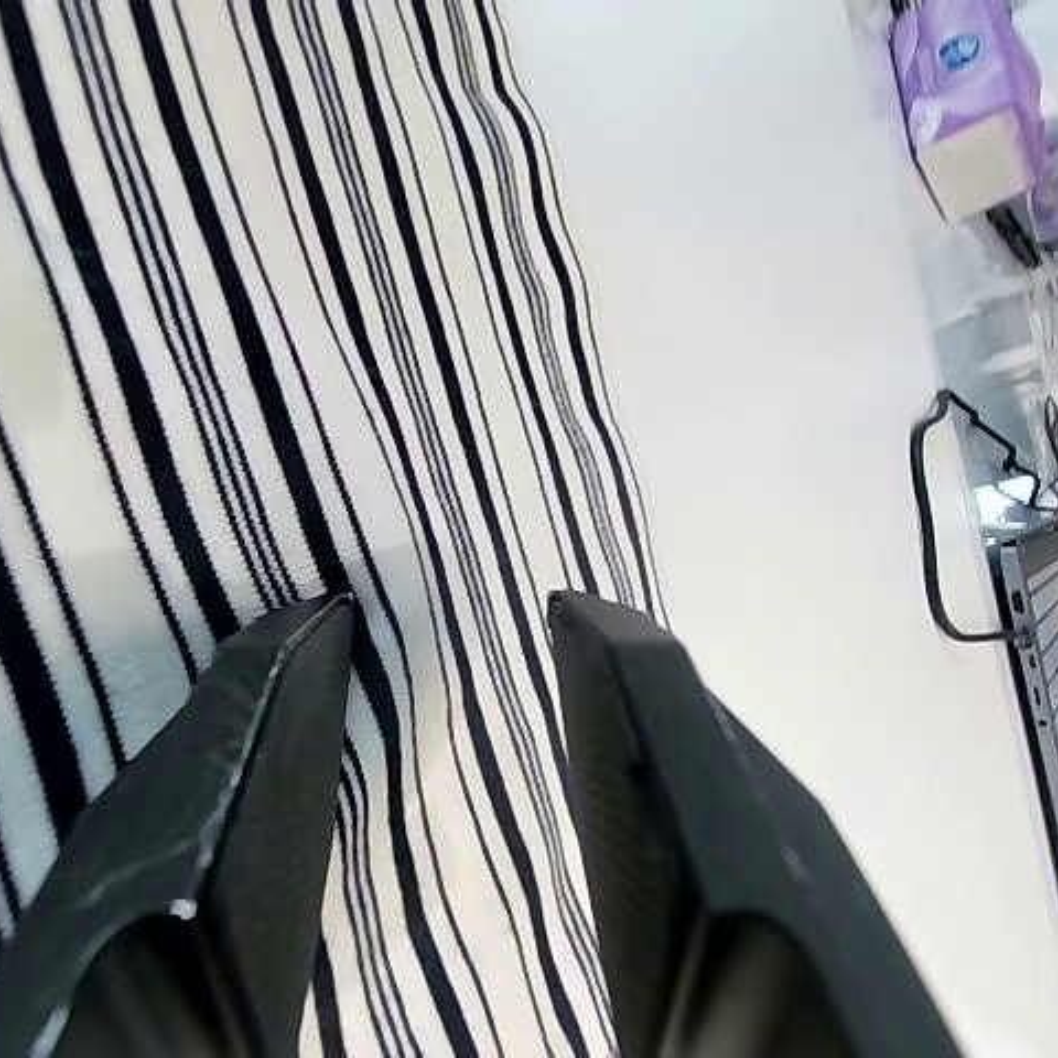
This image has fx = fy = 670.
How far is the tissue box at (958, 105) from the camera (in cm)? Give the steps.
Actual size ≈ 8.5 cm
Endpoints: (904, 117), (1038, 90)
Size in pixels = sqrt((1038 - 904)^2 + (117 - 90)^2) = 137 px
Depth = focal length * actual size / size in pixels = 670 * 8.5 / 137 = 41.6 cm
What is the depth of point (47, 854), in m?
0.075
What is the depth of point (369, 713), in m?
0.106
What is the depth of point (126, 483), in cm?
8.7
